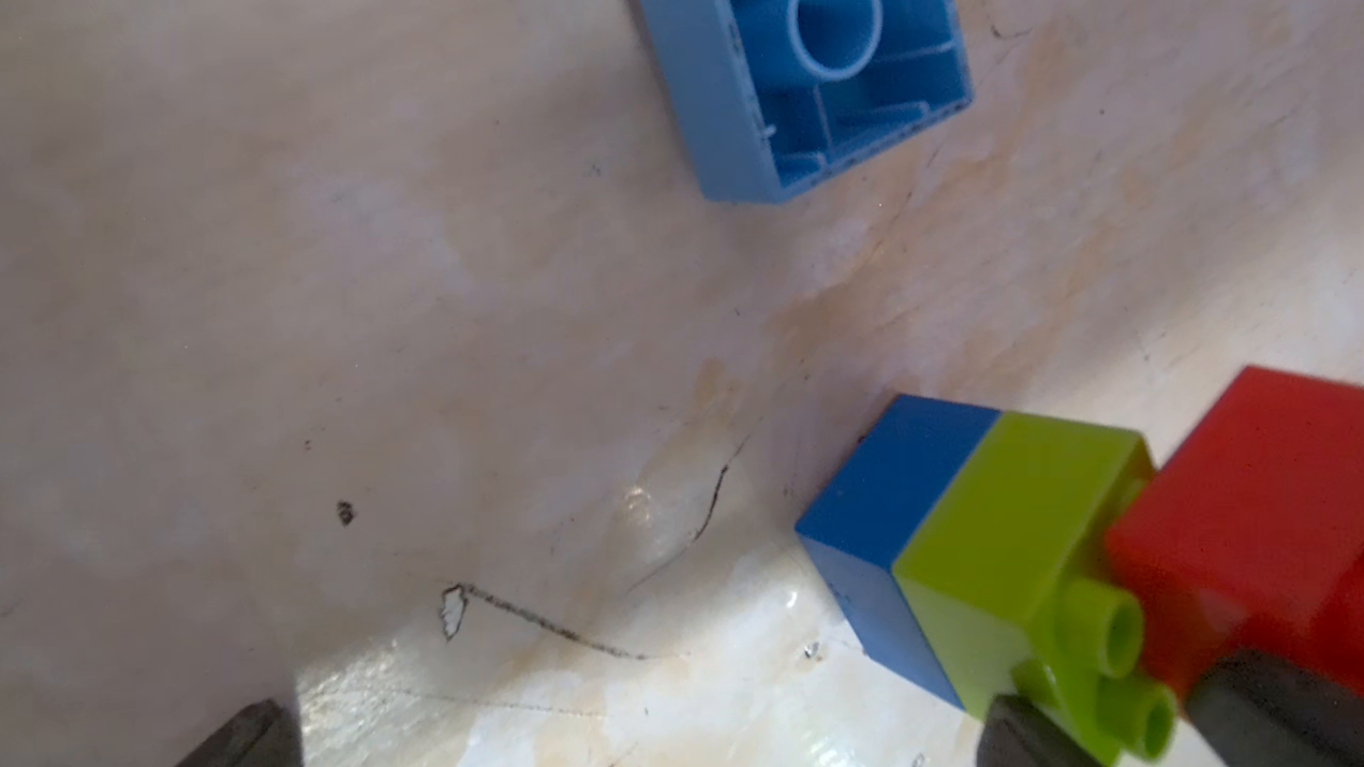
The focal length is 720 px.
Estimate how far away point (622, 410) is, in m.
0.108
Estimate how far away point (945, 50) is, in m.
0.093
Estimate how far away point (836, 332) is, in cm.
12.0
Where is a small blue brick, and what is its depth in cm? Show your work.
Pixel: (863, 519)
Opposite edges: (873, 659), (908, 395)
Size in the image = √((908 - 873)² + (659 - 395)²) = 266 px
Actual size ≈ 4.3 cm
Distance from the camera = focal length · actual size / size in the image = 720 · 4.3 / 266 = 11.6 cm
